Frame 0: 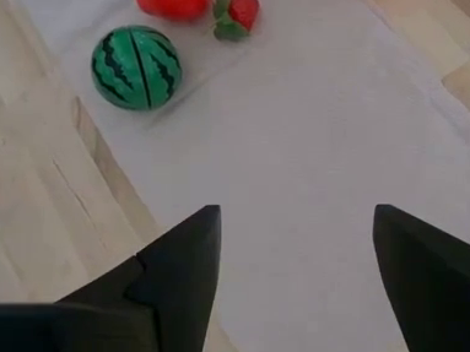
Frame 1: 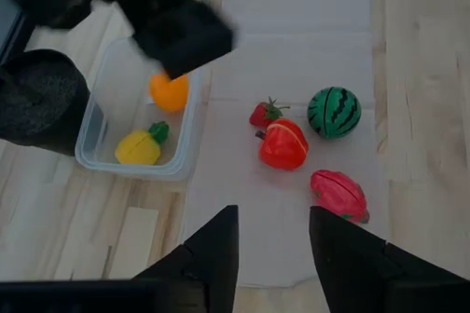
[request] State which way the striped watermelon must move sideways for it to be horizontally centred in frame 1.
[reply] left
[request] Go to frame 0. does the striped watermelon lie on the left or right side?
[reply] left
